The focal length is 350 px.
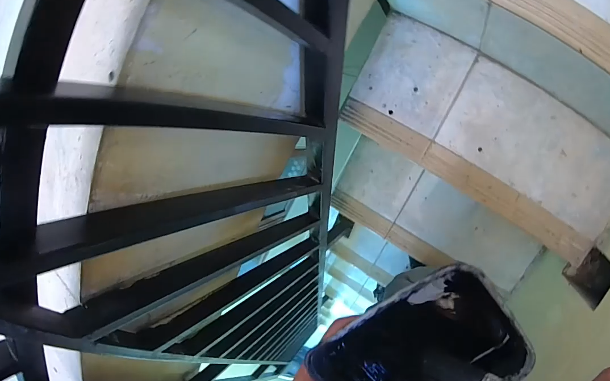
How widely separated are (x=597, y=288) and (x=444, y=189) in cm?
49.3

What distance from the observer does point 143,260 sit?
0.37 meters

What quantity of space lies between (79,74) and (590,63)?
54.1cm

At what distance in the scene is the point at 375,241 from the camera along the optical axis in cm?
129.5

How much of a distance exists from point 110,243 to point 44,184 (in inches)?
5.23

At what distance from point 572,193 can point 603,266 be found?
248 millimetres

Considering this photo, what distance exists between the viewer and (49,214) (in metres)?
0.29

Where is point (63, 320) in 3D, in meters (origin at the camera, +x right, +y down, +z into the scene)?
(-0.220, 0.110, 0.241)

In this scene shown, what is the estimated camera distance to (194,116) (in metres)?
0.26

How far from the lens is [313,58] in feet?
1.28

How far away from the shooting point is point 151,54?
23.8 centimetres

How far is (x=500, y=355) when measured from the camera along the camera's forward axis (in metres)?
0.23

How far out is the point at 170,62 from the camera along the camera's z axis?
260 millimetres

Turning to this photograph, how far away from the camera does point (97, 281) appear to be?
1.025 ft

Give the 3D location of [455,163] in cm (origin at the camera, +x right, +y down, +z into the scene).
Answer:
(28.8, -5.5, 62.8)

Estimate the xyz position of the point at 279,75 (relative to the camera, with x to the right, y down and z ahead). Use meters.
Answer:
(-0.033, -0.142, 0.415)
